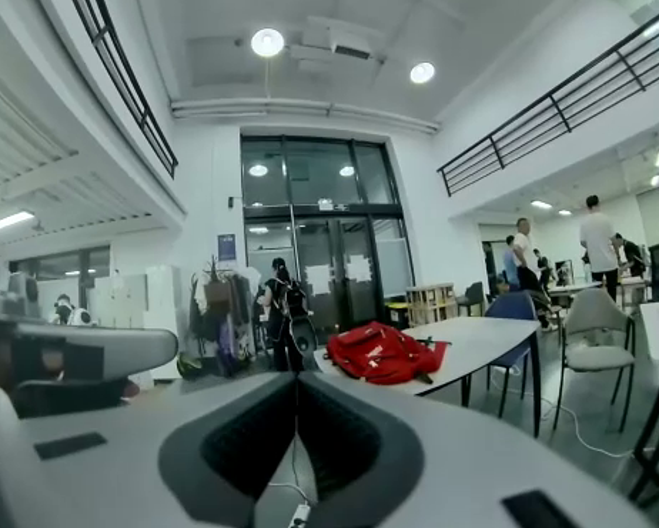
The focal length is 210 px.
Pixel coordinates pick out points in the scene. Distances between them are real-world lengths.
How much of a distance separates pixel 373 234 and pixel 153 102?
4.482 m

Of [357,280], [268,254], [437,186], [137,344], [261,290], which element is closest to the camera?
[137,344]

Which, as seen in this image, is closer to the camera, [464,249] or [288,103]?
[288,103]

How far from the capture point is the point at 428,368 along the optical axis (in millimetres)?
673

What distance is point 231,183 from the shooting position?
3297mm

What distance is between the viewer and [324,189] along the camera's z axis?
420.2cm

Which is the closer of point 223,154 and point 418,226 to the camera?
point 223,154

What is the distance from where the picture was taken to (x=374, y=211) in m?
4.440

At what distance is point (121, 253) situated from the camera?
2.465m

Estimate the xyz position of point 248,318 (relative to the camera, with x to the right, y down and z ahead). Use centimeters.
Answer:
(-115.0, 80.1, 290.2)

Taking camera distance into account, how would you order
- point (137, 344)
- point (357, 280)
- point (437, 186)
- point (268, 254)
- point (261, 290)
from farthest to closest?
point (437, 186) > point (357, 280) > point (268, 254) > point (261, 290) > point (137, 344)

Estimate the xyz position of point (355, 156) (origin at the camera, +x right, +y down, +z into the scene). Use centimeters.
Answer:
(63.1, -239.3, 456.1)

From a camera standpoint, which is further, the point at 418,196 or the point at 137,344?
the point at 418,196

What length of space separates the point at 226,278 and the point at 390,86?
188.33 inches

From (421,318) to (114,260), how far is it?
487.8 centimetres

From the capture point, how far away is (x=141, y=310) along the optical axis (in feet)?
7.364

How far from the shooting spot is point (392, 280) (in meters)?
4.407

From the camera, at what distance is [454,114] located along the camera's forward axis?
408.4 centimetres

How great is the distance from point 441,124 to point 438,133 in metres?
0.221

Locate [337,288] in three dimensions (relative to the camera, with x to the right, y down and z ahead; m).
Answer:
(0.151, 0.464, 4.009)

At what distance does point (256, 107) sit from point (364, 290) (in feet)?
13.256

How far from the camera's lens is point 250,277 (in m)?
3.040

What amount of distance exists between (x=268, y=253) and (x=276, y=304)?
1583 millimetres
